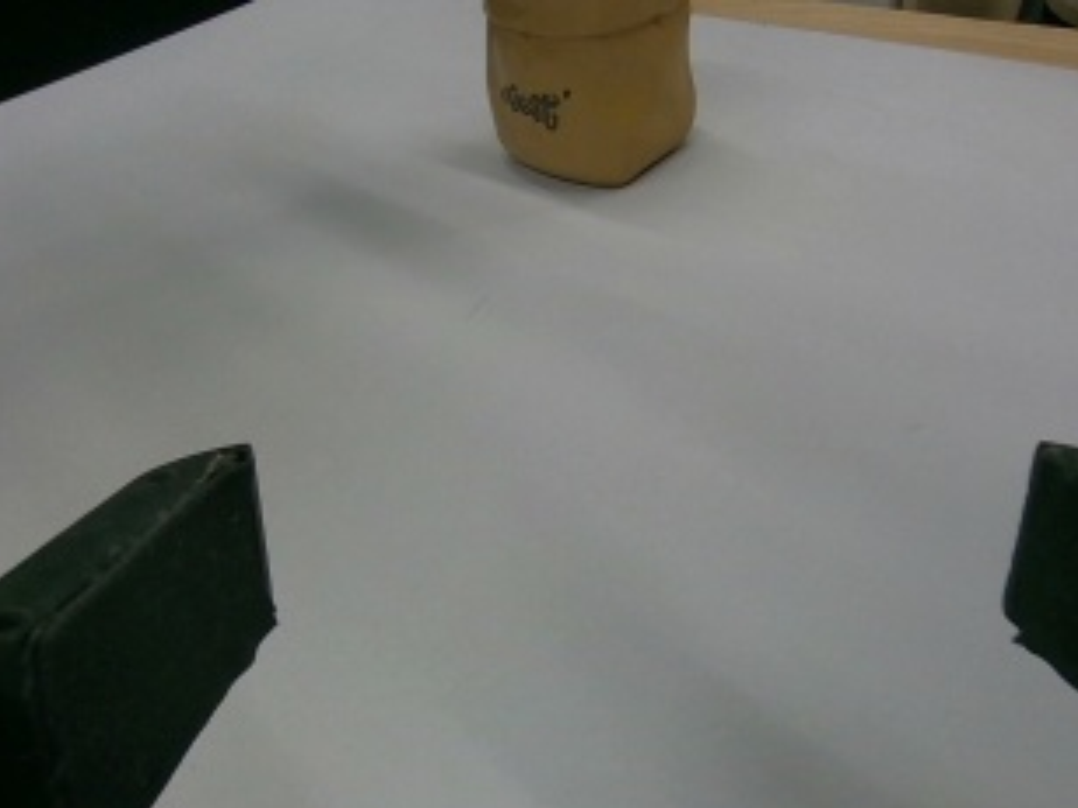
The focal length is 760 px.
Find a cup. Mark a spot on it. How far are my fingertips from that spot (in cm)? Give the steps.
Where the fingertips would meet: pixel (625, 463), depth ~ 11.2 cm
Cup: pixel (586, 89), depth ~ 27.2 cm
Forward = object depth - fingertip depth = 27.2 - 11.2 = 16.0 cm
Right of the fingertips ~ -0.1 cm
Down from the fingertips ~ -12.5 cm
Total distance = sqrt(forward**2 + right**2 + down**2) = sqrt(16.0**2 + (-0.1)**2 + (-12.5)**2) = 20.3 cm
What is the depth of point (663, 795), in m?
0.139
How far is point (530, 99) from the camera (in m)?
0.285
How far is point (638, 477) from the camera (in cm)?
19.4
